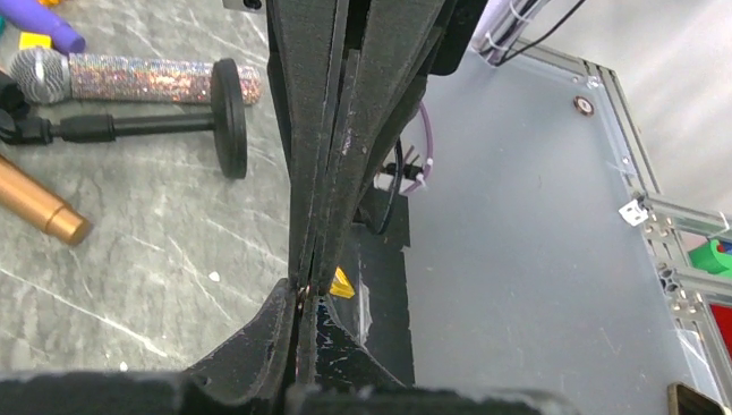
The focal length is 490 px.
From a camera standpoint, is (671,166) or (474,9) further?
(671,166)

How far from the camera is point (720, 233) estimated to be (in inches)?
30.68

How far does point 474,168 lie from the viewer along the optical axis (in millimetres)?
640

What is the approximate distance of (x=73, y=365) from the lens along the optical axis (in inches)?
13.57

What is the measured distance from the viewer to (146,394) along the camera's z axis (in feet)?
0.106

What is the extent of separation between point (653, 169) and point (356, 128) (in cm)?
85.0

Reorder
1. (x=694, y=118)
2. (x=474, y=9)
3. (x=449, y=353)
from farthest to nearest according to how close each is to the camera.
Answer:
(x=694, y=118) > (x=449, y=353) > (x=474, y=9)

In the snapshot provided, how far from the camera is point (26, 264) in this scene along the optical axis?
1.203 feet

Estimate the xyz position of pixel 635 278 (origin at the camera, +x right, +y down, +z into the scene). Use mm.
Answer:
(350, 94, 663)

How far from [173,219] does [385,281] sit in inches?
8.43

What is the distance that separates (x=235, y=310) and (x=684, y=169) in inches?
54.62

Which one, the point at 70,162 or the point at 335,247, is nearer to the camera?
the point at 335,247

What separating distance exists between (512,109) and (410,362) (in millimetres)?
442

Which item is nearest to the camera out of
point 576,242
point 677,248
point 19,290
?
point 19,290

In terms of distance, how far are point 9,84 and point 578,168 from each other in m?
0.698

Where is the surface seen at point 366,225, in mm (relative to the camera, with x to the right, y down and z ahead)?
(-1, 19, 518)

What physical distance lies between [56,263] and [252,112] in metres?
0.257

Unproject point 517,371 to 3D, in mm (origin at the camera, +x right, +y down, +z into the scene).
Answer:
(154, 169, 507)

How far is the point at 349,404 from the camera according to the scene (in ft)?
0.108

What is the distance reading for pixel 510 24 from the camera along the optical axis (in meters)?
0.747

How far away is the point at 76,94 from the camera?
442mm

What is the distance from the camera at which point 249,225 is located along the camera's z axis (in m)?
0.469

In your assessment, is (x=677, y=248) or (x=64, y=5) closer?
(x=64, y=5)
